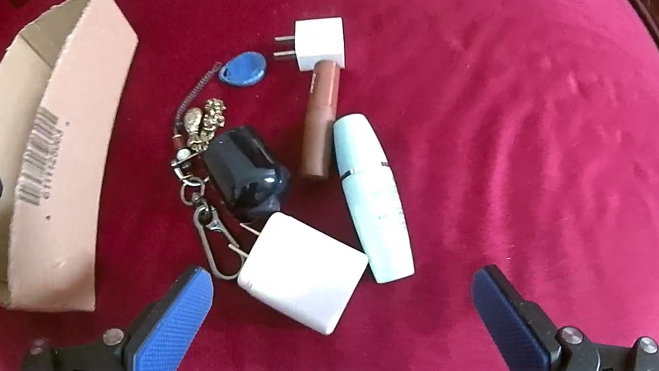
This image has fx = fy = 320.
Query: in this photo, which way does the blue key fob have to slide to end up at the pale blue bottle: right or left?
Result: Right.
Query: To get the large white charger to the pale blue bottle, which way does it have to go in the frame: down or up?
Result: Up.
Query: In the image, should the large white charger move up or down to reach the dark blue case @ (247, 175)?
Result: Up.
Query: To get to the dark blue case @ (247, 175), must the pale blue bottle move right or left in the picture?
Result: Left.
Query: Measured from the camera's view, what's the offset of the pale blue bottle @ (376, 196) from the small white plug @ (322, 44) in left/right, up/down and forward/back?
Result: Right 1.1 inches, down 3.5 inches, back 0.9 inches.
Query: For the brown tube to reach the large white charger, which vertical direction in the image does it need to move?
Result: Down.
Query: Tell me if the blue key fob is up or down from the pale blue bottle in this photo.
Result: Up.
